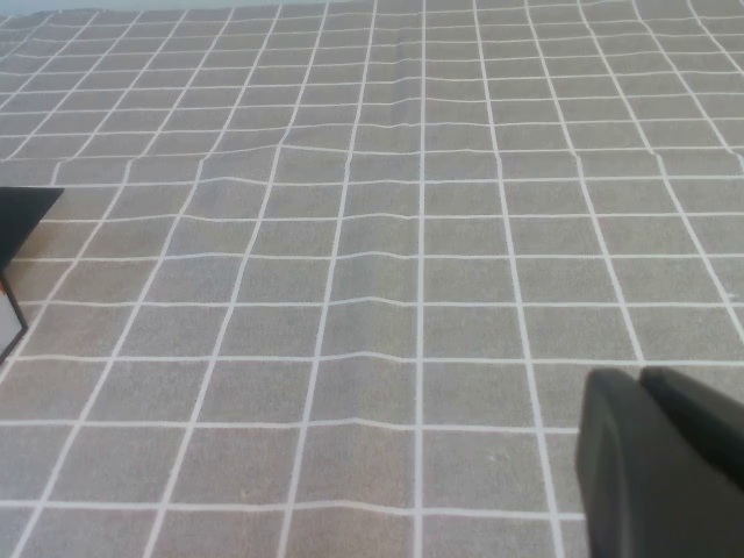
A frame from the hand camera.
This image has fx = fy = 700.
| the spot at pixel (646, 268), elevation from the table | 0.0 centimeters. |
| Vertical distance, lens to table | 23.1 centimeters. |
